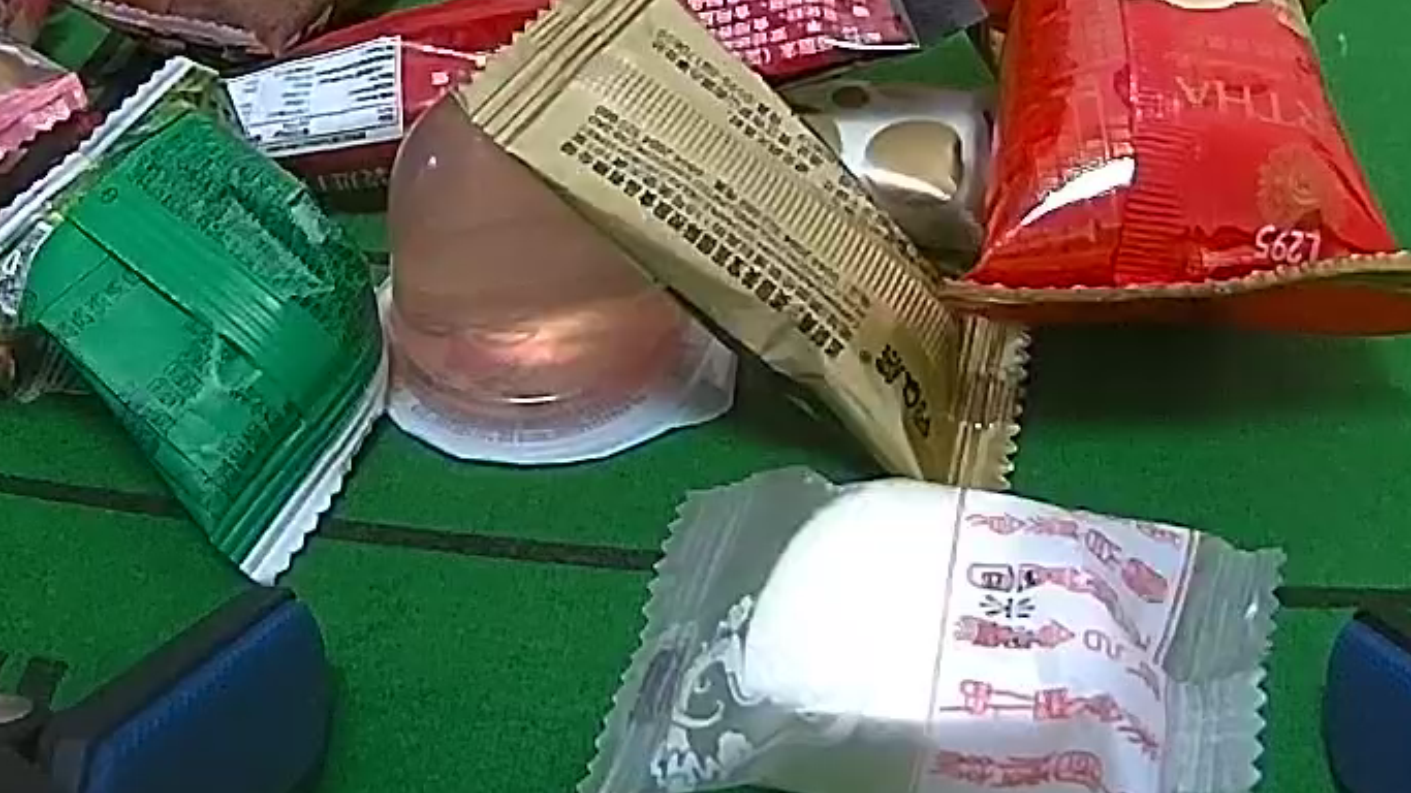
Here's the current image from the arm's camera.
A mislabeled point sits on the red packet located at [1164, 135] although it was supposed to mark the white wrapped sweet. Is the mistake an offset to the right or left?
right
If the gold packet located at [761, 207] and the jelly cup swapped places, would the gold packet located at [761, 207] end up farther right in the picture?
no
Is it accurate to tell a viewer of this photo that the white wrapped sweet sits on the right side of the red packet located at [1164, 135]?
no
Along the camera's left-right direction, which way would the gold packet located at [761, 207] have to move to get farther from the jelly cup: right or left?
right
